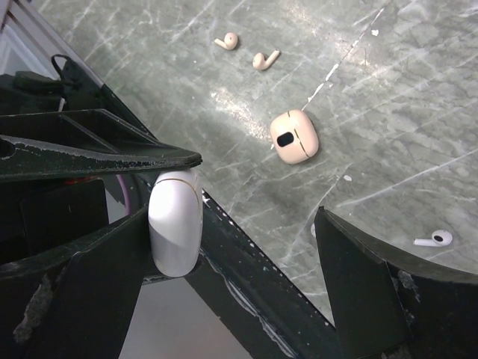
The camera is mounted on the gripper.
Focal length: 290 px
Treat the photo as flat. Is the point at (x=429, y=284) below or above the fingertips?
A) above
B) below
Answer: B
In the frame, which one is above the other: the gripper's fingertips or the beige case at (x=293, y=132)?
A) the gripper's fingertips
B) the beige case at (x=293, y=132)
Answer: B
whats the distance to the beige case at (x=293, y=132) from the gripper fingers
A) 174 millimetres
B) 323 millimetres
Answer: A
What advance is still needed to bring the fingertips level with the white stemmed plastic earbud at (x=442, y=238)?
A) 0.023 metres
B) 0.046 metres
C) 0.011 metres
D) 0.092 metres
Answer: B
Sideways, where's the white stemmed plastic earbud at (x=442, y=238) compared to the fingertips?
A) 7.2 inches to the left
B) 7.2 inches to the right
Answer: B
